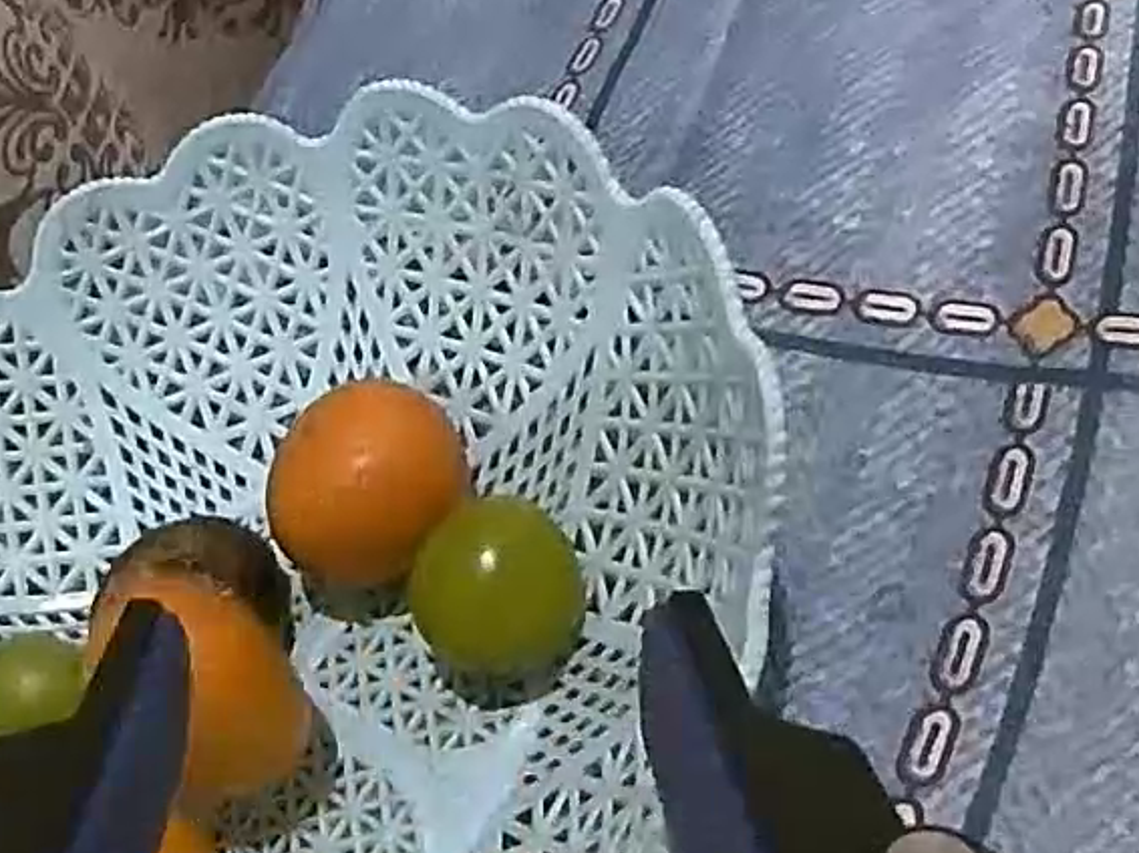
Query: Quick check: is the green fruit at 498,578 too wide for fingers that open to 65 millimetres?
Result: No
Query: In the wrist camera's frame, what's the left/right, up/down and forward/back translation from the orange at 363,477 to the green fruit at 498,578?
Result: 23 millimetres right; 14 millimetres down; 20 millimetres back
